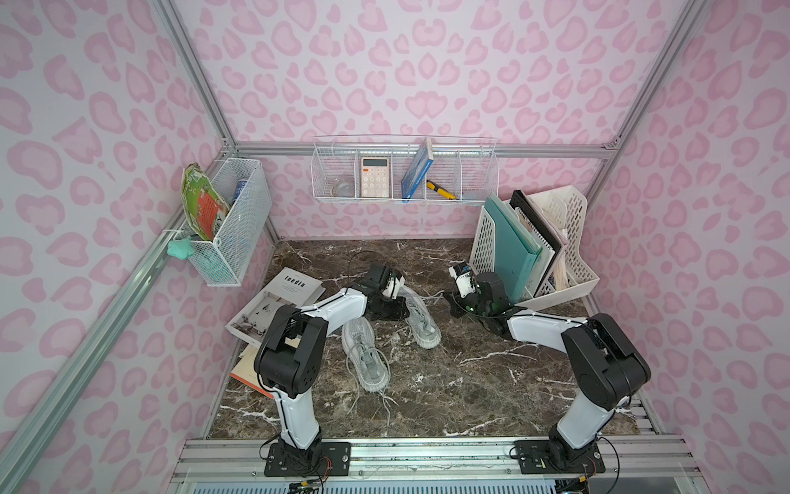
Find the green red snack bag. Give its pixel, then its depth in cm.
(204, 207), 76.6 cm
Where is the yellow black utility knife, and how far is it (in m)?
(444, 192), 0.992 m
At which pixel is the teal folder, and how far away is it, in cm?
(518, 250), 78.5 cm
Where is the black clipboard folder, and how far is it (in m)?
(519, 200), 0.910 m
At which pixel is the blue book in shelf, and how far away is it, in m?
(420, 164), 0.893 m
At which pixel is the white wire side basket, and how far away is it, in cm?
(225, 261), 74.5 cm
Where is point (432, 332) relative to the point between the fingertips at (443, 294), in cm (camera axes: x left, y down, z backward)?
3.7, 11.2, 3.1
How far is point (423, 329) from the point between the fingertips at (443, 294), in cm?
12.5
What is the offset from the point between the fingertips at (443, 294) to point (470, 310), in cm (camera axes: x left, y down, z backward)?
-5.9, 3.3, 11.6
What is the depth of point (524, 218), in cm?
88.8
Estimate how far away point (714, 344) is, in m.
0.702
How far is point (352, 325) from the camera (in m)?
0.955
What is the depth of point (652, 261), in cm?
88.6
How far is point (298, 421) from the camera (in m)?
0.580
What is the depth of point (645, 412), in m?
0.839
